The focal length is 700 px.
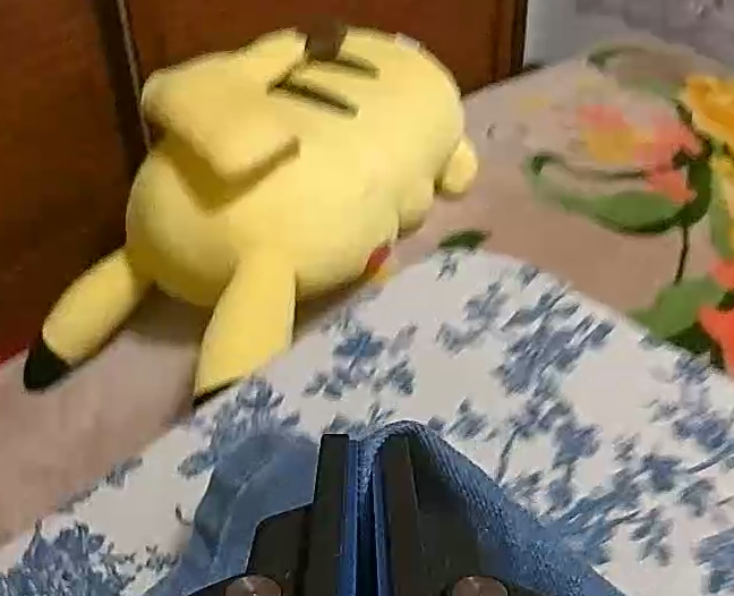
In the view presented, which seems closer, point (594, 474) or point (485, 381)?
point (594, 474)

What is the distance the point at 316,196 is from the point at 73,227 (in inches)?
14.36

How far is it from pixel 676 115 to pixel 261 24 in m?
0.657

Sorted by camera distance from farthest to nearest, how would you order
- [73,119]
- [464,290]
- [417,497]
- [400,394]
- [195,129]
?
[73,119], [195,129], [464,290], [400,394], [417,497]

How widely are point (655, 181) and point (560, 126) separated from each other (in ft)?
0.515

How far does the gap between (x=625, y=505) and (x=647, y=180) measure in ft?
2.341

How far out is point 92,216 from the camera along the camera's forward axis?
0.799 m

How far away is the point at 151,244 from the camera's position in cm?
56.4

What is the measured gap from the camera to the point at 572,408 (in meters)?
0.287

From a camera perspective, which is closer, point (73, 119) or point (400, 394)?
point (400, 394)

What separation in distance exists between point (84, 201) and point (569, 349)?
0.646 meters

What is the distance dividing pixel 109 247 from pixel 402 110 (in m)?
0.406

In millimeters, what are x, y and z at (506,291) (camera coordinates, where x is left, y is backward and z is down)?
(-69, -344, -3)

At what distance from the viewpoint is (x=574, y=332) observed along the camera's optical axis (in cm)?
32.2

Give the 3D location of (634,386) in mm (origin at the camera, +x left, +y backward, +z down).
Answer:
(-118, -295, 40)

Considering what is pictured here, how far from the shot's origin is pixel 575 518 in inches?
9.75

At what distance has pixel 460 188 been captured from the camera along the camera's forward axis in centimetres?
77.8

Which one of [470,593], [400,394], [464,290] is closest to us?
[470,593]

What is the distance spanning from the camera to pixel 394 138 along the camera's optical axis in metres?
0.673

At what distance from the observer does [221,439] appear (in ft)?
0.921

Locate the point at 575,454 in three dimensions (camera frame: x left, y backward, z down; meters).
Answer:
(-0.084, -0.270, 0.063)

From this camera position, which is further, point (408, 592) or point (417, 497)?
point (417, 497)

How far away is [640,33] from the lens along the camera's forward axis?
1897 millimetres
